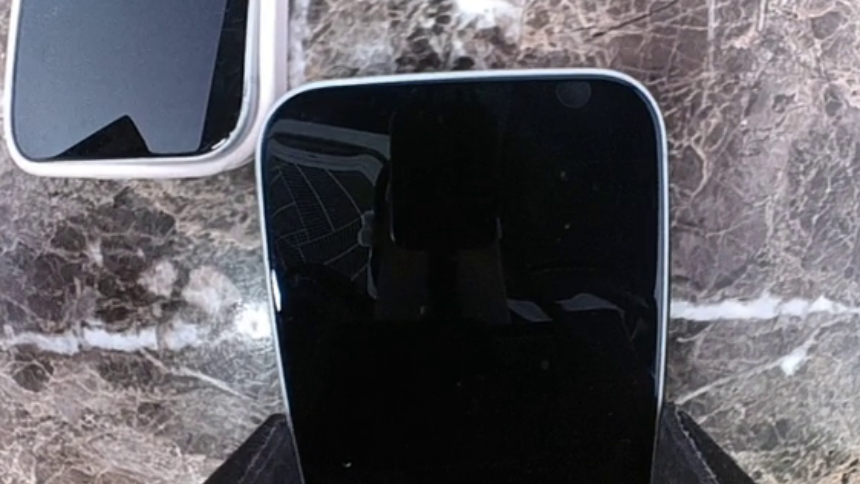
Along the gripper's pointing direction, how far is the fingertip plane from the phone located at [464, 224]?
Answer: Approximately 17 millimetres
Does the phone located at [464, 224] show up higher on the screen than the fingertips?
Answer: Yes
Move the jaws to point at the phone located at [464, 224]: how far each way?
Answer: 2 millimetres left, 41 millimetres up
